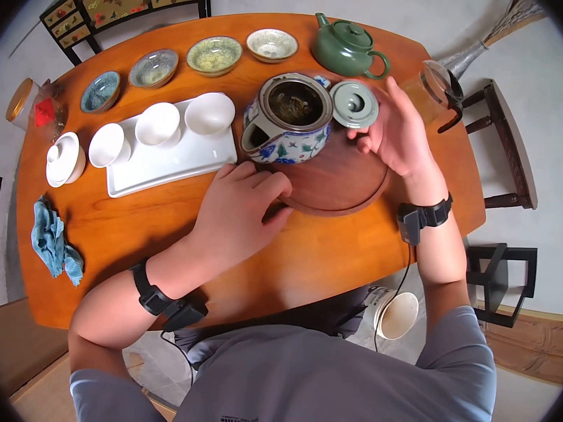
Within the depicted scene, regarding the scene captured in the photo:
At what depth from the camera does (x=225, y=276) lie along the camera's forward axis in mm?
277

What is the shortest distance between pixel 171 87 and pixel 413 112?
1.223 feet

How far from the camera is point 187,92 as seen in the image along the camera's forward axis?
295mm

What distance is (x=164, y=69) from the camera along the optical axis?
0.901 feet

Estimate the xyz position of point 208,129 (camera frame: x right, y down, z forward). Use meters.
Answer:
(-0.096, -0.108, 0.260)

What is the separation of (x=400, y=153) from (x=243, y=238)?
0.228 metres

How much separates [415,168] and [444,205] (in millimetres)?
78

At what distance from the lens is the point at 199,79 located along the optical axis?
0.301 m

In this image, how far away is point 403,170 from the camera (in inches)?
10.48

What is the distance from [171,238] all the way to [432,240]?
15.51 inches

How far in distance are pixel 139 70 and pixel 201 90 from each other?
0.416ft

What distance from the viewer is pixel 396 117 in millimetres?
239

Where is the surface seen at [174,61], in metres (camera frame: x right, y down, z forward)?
(-0.170, -0.240, 0.252)

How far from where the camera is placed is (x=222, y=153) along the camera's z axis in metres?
0.287

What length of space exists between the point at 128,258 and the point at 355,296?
1.710 ft

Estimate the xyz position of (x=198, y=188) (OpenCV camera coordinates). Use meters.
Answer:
(-0.118, -0.032, 0.288)

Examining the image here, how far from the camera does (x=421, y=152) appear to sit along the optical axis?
0.747 ft

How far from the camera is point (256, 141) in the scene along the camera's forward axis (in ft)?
0.708
